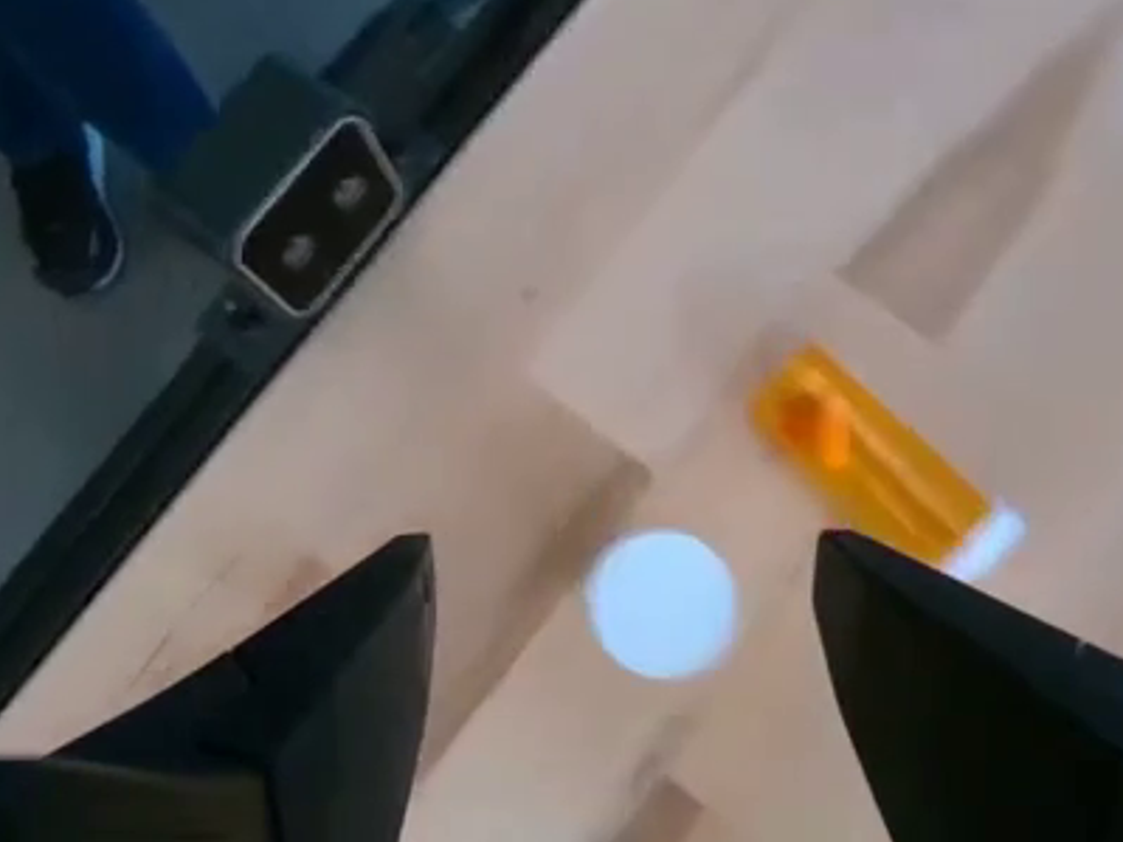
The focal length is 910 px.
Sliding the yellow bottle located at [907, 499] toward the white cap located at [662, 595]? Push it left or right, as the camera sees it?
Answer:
left
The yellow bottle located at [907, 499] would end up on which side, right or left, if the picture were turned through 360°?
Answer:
right
